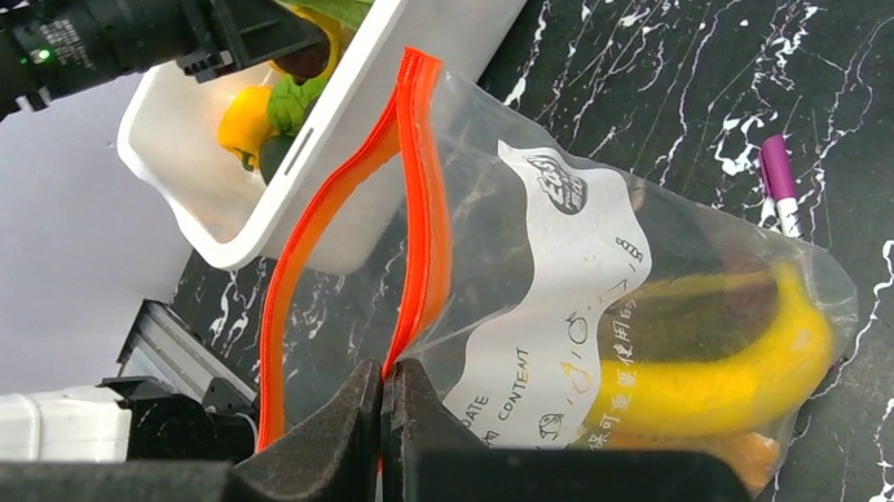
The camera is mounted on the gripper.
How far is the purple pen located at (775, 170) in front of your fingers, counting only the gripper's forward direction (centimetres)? 18.8 cm
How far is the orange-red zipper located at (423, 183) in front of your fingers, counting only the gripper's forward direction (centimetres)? 3.9 cm
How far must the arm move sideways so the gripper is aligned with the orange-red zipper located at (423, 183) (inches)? right by 0.4 in
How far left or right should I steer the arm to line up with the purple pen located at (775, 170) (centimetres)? right by 22.6 cm
